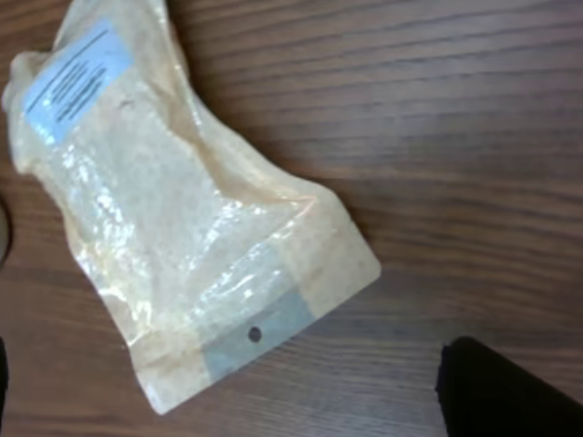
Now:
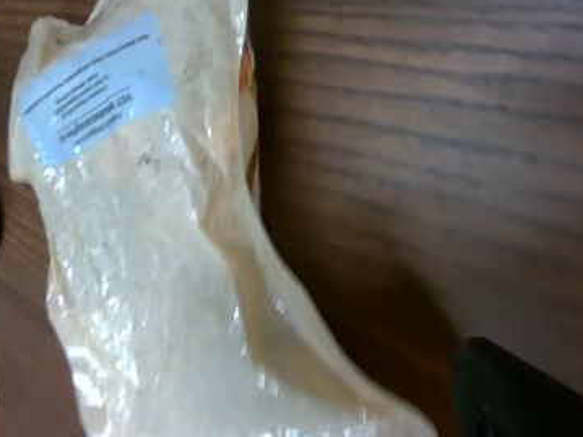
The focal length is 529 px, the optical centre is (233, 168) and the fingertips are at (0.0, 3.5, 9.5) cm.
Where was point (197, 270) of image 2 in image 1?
[172, 162]
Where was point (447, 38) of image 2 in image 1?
out of view
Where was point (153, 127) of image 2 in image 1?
[125, 81]
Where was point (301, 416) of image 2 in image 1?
[262, 221]
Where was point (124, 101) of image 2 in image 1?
[101, 73]
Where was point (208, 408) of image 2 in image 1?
[204, 247]
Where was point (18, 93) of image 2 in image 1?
[17, 103]
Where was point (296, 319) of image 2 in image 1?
[241, 163]
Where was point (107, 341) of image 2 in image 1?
[122, 252]
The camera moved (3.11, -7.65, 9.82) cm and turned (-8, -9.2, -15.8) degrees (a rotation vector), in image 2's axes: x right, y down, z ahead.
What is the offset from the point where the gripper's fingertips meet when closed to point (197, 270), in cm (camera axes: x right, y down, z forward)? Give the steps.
Same point in image 1: (172, 162)
Lens distortion: small
Corrected for the turn = (172, 162) rotated by (8, 9.2, 15.8) degrees = (270, 84)
Shift in y = 84 - 270 = -186 px
Pixels from centre = 84 - 168 = -84 px
Depth = (focal length * move down - pixels from centre * move ahead) / shift = (529 * (-7.65) - (-84) * 9.82) / (-186) = (-4046.85 - (-824.88)) / (-186) = -3221.97 / (-186) = 17.3 cm
Right of the camera = (x - centre x) * depth / focal length = (197 - 233) * 17.3 / 529 = -1.2 cm
Down from the camera = (y - centre y) * depth / focal length = (270 - 168) * 17.3 / 529 = 3.3 cm
Offset = (right, down, depth) - fingertips = (-1.2, 3.3, 17.3) - (0.0, 3.5, 9.5) = (-1.2, -0.2, 7.8) cm
Between the fingers? no
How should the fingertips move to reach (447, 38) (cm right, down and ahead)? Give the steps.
Same point in image 1: out of view, so can't triangulate
Depth: about 15.3 cm
Right of the camera = (x - centre x) * depth / focal length = (447 - 233) * 15.3 / 529 = 6.2 cm
Down from the camera = (y - centre y) * depth / focal length = (38 - 168) * 15.3 / 529 = -3.8 cm
Offset = (right, down, depth) - fingertips = (6.2, -3.8, 15.3) - (0.0, 3.5, 9.5) = (6.2, -7.3, 5.8) cm
Between the fingers? no
